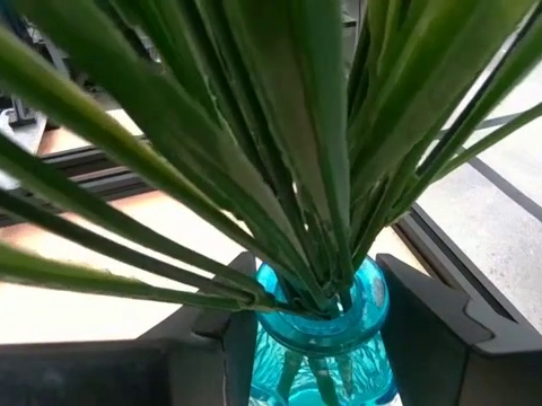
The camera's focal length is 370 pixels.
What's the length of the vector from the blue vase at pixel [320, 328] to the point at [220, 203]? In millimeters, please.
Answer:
44 mm.
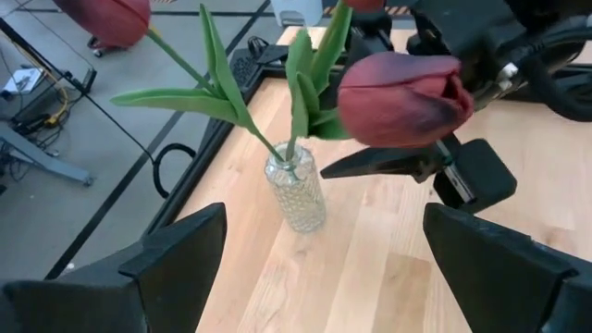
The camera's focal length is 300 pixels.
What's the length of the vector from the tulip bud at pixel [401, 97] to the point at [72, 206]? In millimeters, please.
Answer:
2044 mm.
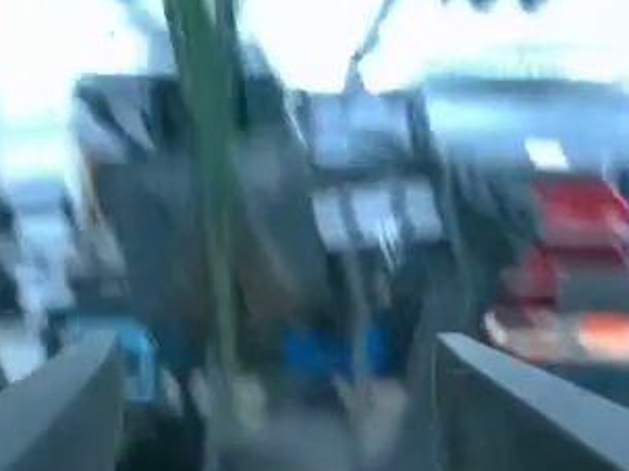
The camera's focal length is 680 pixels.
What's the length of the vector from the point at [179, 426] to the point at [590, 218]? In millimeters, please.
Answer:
2741 mm.
